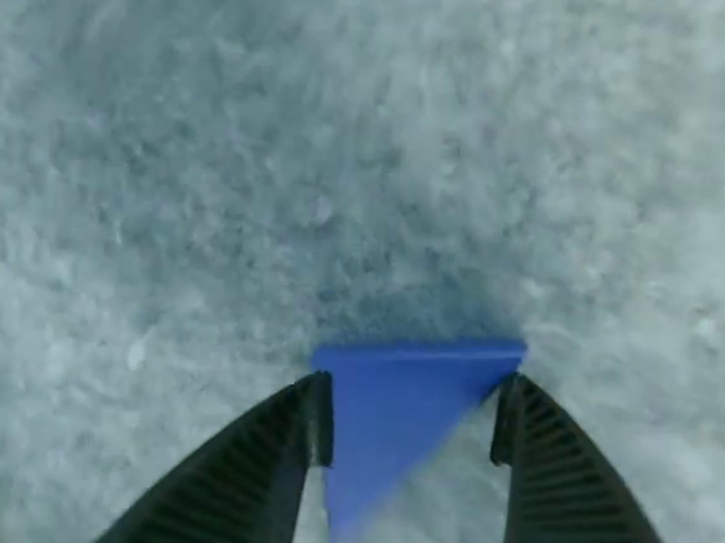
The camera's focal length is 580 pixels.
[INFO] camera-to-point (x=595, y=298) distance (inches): 4.8
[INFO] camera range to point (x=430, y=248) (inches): 5.0
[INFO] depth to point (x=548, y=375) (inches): 5.0
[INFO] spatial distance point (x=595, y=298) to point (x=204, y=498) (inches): 3.4
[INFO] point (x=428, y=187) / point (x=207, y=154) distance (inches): 2.0
